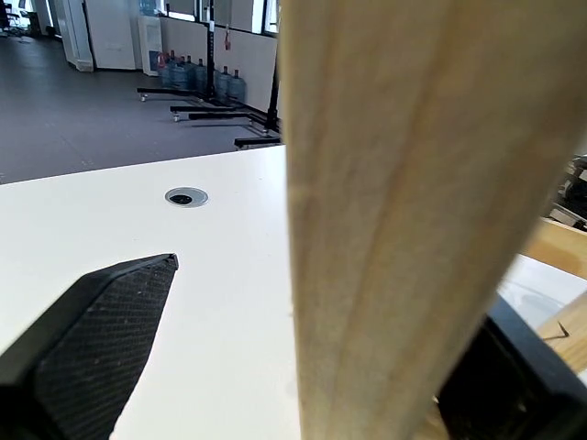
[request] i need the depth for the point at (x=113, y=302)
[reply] Approximately 6.5 cm
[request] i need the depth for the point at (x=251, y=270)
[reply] Approximately 30.0 cm
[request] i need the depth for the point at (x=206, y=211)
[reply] Approximately 37.7 cm
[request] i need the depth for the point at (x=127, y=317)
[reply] Approximately 7.0 cm
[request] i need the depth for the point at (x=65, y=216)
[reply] Approximately 31.7 cm
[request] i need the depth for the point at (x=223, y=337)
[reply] Approximately 23.1 cm
